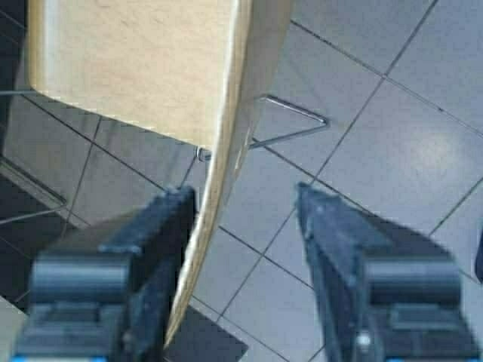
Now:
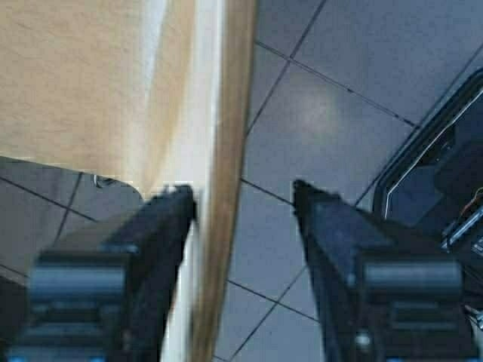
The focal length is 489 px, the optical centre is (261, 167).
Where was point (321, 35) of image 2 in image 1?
[415, 55]
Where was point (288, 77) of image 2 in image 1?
[381, 93]
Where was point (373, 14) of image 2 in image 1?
[467, 38]
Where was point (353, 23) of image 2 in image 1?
[446, 46]
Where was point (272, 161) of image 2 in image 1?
[360, 171]
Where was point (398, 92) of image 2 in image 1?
out of view
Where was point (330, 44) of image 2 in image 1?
[423, 64]
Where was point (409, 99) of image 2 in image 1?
out of view
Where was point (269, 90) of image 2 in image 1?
[362, 104]
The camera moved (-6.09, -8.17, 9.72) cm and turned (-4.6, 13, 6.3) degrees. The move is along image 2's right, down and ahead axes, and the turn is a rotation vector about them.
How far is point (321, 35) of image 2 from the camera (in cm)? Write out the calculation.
Match in image 1: (415, 55)
Lens distortion: small
With the camera's turn undone = (415, 55) rotated by (4.6, -13, -6.3) degrees = (287, 8)
Disparity in x = 287 − 321 = -34 px
Pixels from centre = 287 − 261 = 26 px
Depth = (focal length × move right − pixels from centre × move ahead) / disparity = (489 × (-6.09) − 26 × 9.72) / (-34) = (-2978.01 − 252.72) / (-34) = -3230.73 / (-34) = 95.0 cm
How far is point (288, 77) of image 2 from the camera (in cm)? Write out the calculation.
Match in image 1: (381, 93)
Lens distortion: small
With the camera's turn undone = (381, 93) rotated by (4.6, -13, -6.3) degrees = (258, 48)
Disparity in x = 258 − 288 = -30 px
Pixels from centre = 258 − 261 = -3 px
Depth = (focal length × move right − pixels from centre × move ahead) / disparity = (489 × (-6.09) − (-3) × 9.72) / (-30) = (-2978.01 − (-29.16)) / (-30) = -2948.85 / (-30) = 98.3 cm
